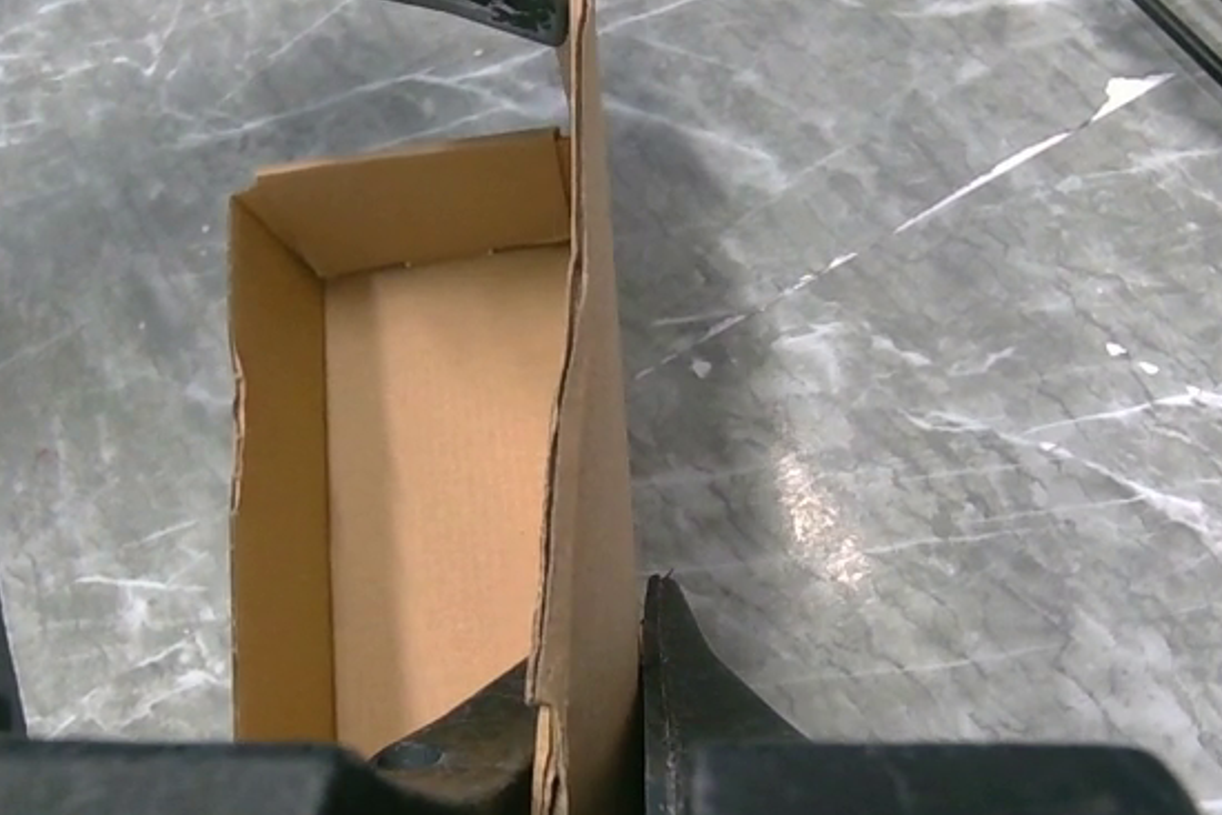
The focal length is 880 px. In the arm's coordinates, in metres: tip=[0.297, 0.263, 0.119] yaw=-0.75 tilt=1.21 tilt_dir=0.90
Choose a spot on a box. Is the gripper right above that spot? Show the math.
Box: at (434, 536)
Spot straight below the gripper: (724, 672)
Offset right in the image: about -0.088 m
Offset up in the image: about 0.042 m
Image right, in the arm's axes = (cos(yaw), sin(yaw)) = (cos(-0.75), sin(-0.75)) = (0.732, -0.682)
Image up, in the arm's axes = (-sin(yaw), cos(yaw)) = (0.682, 0.732)
Move = offset right * image right + offset up * image up = -0.088 * (0.732, -0.682) + 0.042 * (0.682, 0.732) = (-0.036, 0.091) m
Goal = tip + move = (0.297, 0.263) + (-0.036, 0.091) = (0.261, 0.354) m
Distance to move = sqrt((-0.036)^2 + 0.091^2) = 0.098 m
Lined up (within 0.02 m)? 0.098 >= 0.02, so no
